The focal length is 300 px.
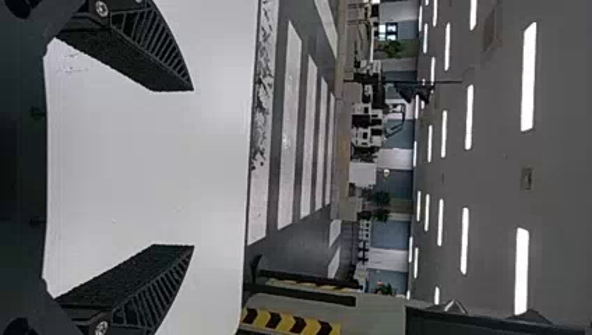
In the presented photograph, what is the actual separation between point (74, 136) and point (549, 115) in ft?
13.04

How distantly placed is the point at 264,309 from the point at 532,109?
357.3 cm

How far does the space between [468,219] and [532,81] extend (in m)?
3.03

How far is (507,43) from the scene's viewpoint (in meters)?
4.25

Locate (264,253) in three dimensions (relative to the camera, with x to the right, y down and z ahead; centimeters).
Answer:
(-34.0, 82.0, 285.0)

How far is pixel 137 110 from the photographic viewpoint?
0.35m

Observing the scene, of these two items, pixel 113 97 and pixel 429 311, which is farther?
pixel 429 311

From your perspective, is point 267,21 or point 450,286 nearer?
point 267,21

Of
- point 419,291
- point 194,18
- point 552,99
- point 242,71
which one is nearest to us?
point 194,18

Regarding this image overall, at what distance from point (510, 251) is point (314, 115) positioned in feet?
10.50

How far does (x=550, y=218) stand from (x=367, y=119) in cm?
650.5

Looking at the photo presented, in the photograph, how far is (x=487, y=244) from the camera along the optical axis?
4.65 meters

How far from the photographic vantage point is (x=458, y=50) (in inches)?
273.88

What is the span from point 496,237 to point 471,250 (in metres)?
1.22

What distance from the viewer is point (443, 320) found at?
53.99 inches

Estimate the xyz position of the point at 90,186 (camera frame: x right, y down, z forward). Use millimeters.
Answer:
(-206, 20, 294)

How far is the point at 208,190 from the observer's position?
0.50 meters

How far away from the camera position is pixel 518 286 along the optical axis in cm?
346.5

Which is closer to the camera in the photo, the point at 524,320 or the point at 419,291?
the point at 524,320

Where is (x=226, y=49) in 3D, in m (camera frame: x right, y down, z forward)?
(-0.130, -0.206, 0.533)

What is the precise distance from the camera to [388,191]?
13166 mm

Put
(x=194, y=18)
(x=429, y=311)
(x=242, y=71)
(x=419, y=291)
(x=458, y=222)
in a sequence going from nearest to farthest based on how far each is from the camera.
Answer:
(x=194, y=18)
(x=242, y=71)
(x=429, y=311)
(x=458, y=222)
(x=419, y=291)

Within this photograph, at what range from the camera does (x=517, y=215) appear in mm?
3688
